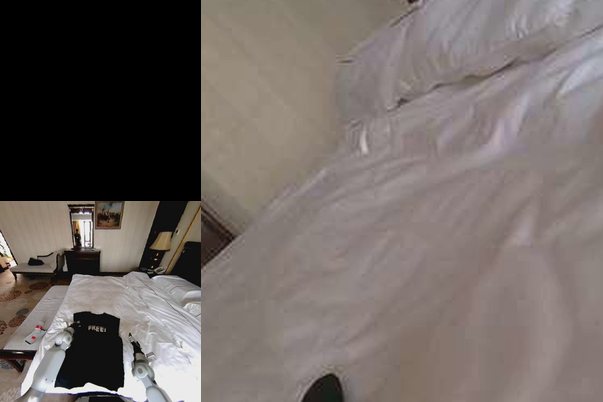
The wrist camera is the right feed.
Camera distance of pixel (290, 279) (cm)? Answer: 72.0 cm
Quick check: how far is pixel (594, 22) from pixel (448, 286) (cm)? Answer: 32.0 cm
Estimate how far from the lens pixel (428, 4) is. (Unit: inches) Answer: 36.7 in
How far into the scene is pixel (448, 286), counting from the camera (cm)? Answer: 44.0 cm
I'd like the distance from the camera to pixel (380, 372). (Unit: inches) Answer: 16.6 in
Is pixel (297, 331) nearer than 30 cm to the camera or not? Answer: no
